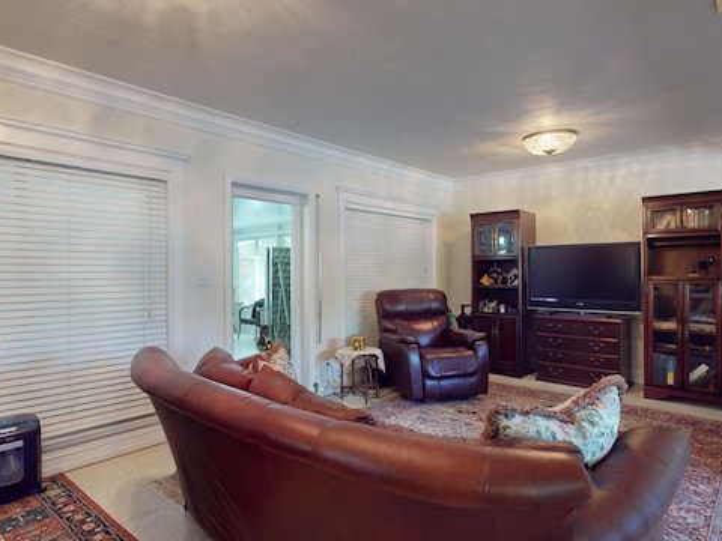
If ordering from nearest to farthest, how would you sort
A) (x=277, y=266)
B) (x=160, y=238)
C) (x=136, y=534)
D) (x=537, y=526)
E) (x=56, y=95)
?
1. (x=537, y=526)
2. (x=136, y=534)
3. (x=56, y=95)
4. (x=160, y=238)
5. (x=277, y=266)

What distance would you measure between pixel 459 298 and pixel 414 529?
5582 mm

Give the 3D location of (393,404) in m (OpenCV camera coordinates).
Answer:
(0.29, 1.27, 4.42)

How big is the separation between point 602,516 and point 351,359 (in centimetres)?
327

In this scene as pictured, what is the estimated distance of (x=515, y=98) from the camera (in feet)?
11.5

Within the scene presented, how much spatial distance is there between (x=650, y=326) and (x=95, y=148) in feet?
16.8

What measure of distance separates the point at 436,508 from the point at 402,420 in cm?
292

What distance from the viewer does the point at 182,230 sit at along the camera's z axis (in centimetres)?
346

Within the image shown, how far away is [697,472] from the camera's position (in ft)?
10.2

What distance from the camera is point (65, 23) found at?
2.25 m

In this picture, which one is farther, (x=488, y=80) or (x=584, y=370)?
(x=584, y=370)

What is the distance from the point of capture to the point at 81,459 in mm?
2916

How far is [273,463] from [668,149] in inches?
210

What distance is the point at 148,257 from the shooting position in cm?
330

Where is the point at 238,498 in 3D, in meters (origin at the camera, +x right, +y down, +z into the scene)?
(-0.47, 0.87, 1.73)

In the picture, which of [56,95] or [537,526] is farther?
[56,95]

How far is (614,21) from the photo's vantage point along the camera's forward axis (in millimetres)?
2486

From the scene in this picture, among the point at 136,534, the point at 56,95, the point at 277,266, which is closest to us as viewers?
the point at 136,534

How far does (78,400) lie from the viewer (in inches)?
115

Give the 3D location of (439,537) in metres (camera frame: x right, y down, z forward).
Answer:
(0.20, 0.68, 1.21)

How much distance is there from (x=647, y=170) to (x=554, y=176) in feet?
3.12

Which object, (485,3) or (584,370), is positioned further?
(584,370)

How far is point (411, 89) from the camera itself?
10.8 feet
